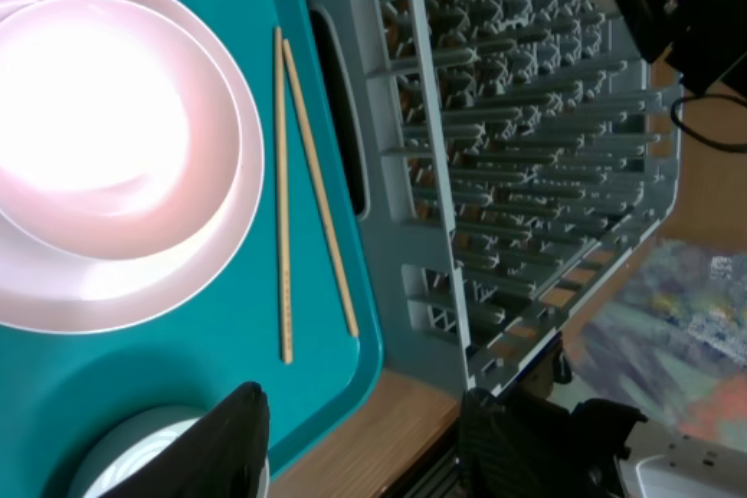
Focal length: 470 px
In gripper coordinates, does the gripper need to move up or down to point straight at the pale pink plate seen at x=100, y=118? up
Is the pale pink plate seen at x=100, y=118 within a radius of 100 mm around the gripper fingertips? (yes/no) no
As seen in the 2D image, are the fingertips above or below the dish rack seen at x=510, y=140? below
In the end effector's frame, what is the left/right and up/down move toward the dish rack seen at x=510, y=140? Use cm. right: 15.1 cm, down: 4.9 cm
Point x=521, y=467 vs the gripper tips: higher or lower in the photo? lower
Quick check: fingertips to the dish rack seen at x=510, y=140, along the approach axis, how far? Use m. about 0.414 m
